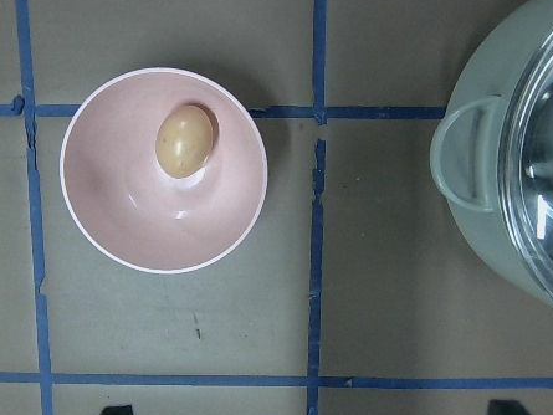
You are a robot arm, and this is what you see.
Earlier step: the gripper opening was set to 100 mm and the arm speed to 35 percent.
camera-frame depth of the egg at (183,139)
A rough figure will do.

The egg at (183,139) lies at roughly 17 inches from the camera.

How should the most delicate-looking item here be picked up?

Grip the egg gently around its sides with light, even pressure so it doesn't crack or slip.

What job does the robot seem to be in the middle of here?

It seems to be moving an egg into or out of a pink bowl, with a lidded pot nearby.

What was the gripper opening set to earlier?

The gripper opening was set to 100 mm.

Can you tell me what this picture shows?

A brown egg sits in a pink bowl on a grey surface marked with a grid of blue tape, with part of a pale green pot with a glass lid at the right.

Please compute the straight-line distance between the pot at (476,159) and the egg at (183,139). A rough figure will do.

Taking depth into account, the pot at (476,159) and the egg at (183,139) are 8 inches apart.

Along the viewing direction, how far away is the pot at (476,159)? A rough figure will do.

The pot at (476,159) lies at roughly 14 inches from the camera.

